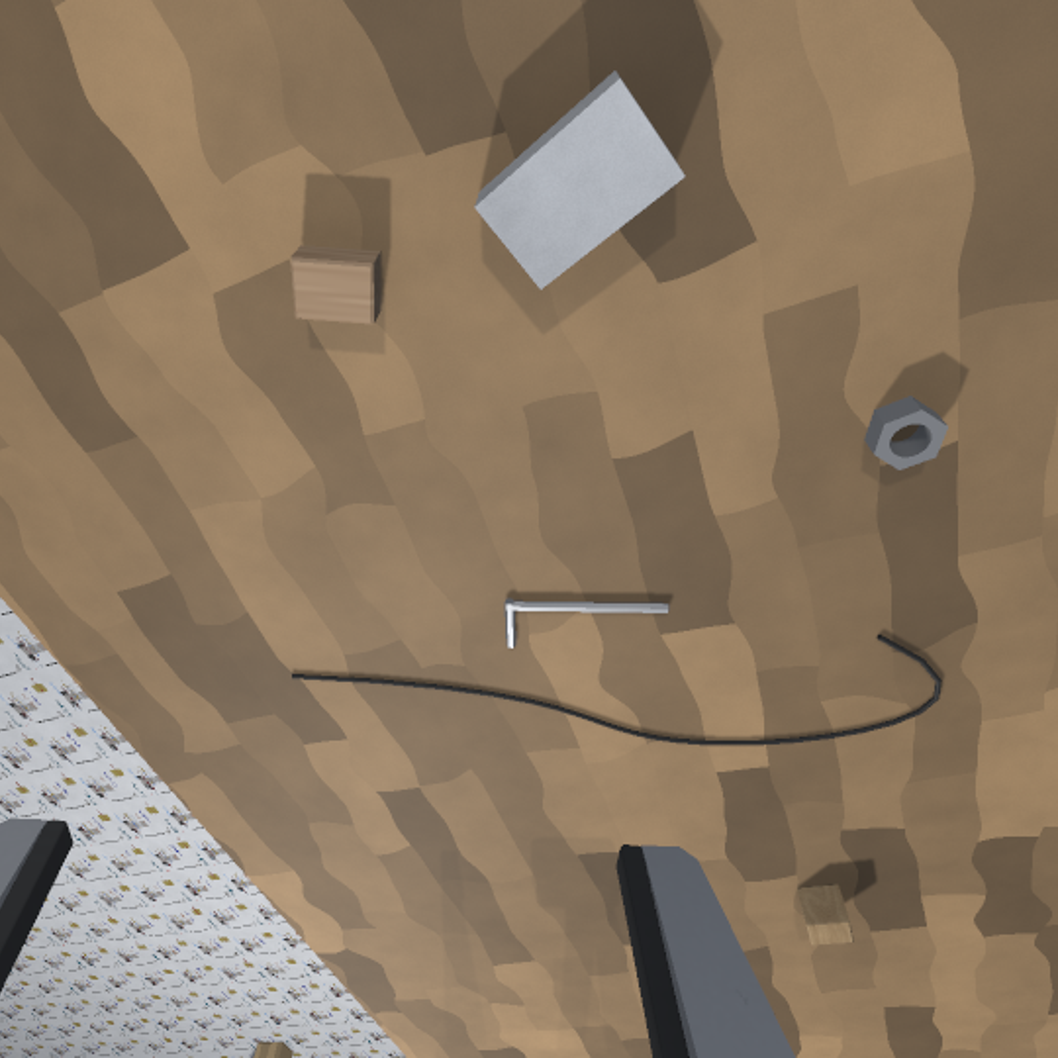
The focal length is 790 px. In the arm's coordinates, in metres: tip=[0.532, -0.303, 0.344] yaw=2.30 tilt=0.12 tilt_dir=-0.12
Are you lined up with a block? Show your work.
Block: pixel (578, 183)
Spot straight below the gripper: (491, 213)
Offset right in the picture ≈ 0.032 m
Offset up in the picture ≈ 0.019 m
Picture right, in the arm's axes = (cos(yaw), sin(yaw)) = (cos(2.30), sin(2.30)) = (-0.666, 0.746)
Picture up, in the arm's axes = (-sin(yaw), cos(yaw)) = (-0.746, -0.666)
Move = offset right × picture right + offset up × picture up = 0.032 × (-0.666, 0.746) + 0.019 × (-0.746, -0.666) = (-0.035, 0.011) m
New position = tip + move = (0.532, -0.303) + (-0.035, 0.011) = (0.497, -0.292) m
Length of the move = √((-0.035)² + 0.011²) = 0.037 m
Lined up (within 0.02 m)? 0.037 ≥ 0.02, so no
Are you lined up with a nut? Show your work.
Nut: pixel (915, 443)
Spot straight below the gripper: (491, 213)
Offset right in the picture ≈ 0.192 m
Offset up in the picture ≈ -0.086 m
Picture right, in the arm's axes = (cos(yaw), sin(yaw)) = (cos(2.30), sin(2.30)) = (-0.666, 0.746)
Picture up, in the arm's axes = (-sin(yaw), cos(yaw)) = (-0.746, -0.666)
Move = offset right × picture right + offset up × picture up = 0.192 × (-0.666, 0.746) + (-0.086) × (-0.746, -0.666) = (-0.064, 0.201) m
New position = tip + move = (0.532, -0.303) + (-0.064, 0.201) = (0.468, -0.102) m
Length of the move = √((-0.064)² + 0.201²) = 0.211 m
Lined up (within 0.02 m)? 0.211 ≥ 0.02, so no
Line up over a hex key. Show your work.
Hex key: pixel (573, 606)
Spot straight below the gripper: (491, 213)
Offset right in the picture ≈ 0.057 m
Offset up in the picture ≈ -0.199 m
Picture right, in the arm's axes = (cos(yaw), sin(yaw)) = (cos(2.30), sin(2.30)) = (-0.666, 0.746)
Picture up, in the arm's axes = (-sin(yaw), cos(yaw)) = (-0.746, -0.666)
Move = offset right × picture right + offset up × picture up = 0.057 × (-0.666, 0.746) + (-0.199) × (-0.746, -0.666) = (0.110, 0.175) m
New position = tip + move = (0.532, -0.303) + (0.110, 0.175) = (0.642, -0.128) m
Length of the move = √(0.110² + 0.175²) = 0.207 m
Lined up already (within 0.02 m)? 0.207 ≥ 0.02, so no
